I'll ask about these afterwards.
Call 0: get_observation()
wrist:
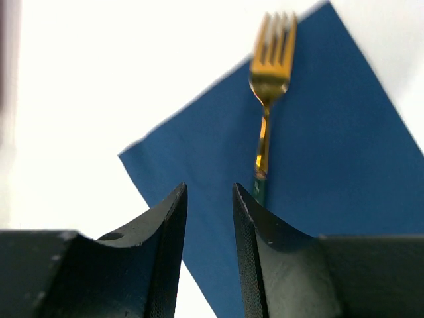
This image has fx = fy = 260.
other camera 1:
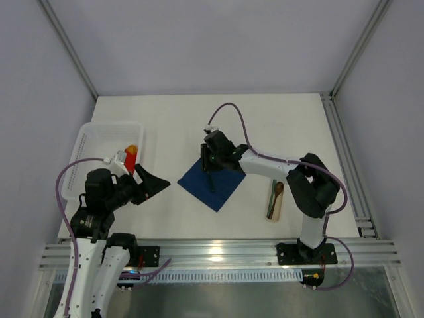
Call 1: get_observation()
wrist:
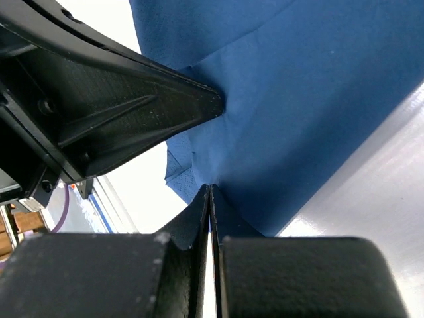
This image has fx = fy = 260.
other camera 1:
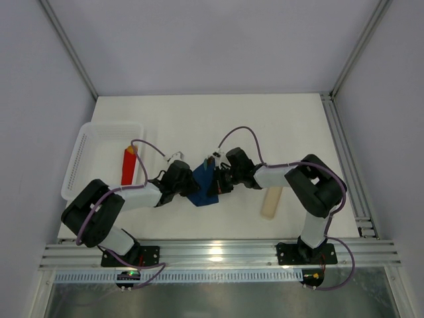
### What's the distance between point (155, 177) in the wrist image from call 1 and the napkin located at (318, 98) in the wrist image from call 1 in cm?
Around 15.6 centimetres.

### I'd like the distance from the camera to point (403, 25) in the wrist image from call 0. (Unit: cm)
Around 14.6 centimetres.

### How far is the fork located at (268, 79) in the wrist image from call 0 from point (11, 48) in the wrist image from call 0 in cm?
Around 26.9 centimetres.

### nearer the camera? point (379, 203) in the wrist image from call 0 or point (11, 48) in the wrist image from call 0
Point (379, 203) in the wrist image from call 0.

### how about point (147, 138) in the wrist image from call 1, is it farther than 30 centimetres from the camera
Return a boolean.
False

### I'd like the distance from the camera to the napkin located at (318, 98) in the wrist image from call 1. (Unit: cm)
Around 10.1 centimetres.

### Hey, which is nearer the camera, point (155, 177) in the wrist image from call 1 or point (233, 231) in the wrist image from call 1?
Point (233, 231) in the wrist image from call 1.

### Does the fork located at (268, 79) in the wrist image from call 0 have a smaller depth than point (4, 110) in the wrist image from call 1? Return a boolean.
False

